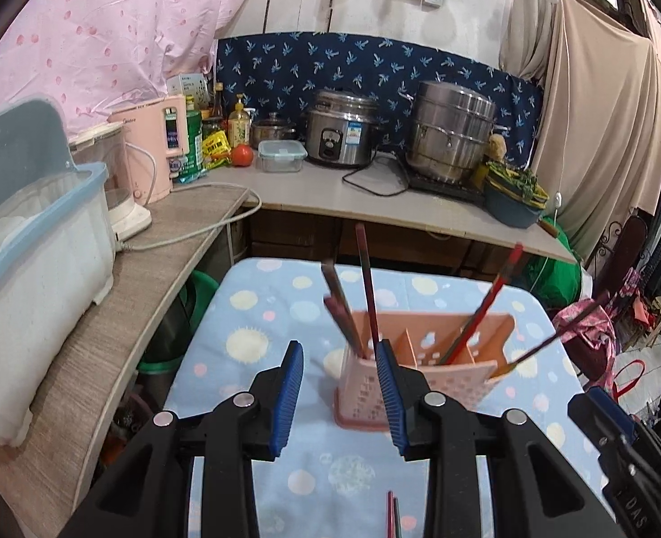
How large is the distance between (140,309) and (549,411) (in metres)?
0.64

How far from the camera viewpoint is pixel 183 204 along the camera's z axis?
1.819 ft

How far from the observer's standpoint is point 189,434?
0.211 ft

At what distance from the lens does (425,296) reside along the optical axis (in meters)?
0.49

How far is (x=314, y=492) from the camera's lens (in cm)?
22.5

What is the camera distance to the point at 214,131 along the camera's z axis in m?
0.84

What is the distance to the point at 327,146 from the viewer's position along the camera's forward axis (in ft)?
2.76

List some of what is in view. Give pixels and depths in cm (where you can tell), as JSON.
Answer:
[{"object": "red stick", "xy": [486, 302], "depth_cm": 24.3}, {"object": "blue dotted cloth", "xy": [258, 324], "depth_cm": 41.0}, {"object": "pink perforated caddy", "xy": [432, 378]}]

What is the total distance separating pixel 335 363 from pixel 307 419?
0.304ft

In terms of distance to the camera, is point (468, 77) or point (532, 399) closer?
point (532, 399)

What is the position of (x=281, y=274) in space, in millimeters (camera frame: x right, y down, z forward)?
(-90, 10, 510)

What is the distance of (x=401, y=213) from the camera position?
2.255 ft

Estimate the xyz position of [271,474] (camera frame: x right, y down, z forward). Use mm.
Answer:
(-67, 224, 237)

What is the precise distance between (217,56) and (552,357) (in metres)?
1.51

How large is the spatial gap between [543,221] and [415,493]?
1033 mm

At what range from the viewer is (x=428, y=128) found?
28.90 inches

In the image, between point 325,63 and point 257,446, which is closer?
point 257,446

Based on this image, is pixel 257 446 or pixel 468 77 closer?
pixel 257 446
